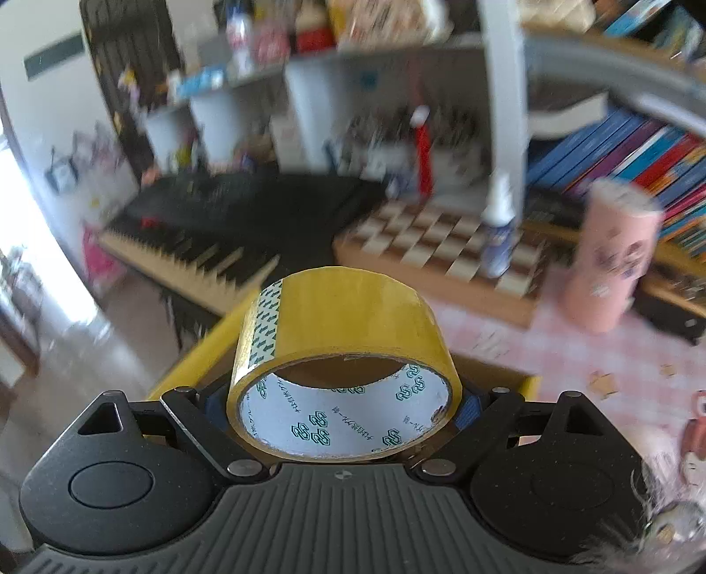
The depth of the surface at 492,206 is 30cm.
Of the surface at 453,23 and the surface at 562,176, the one in front from the camera's view is the surface at 453,23.
The surface at 470,341 sits 34cm from the camera.
The depth of the surface at 414,191 is 55cm.
The distance from the camera to the surface at 410,63 is 59cm.
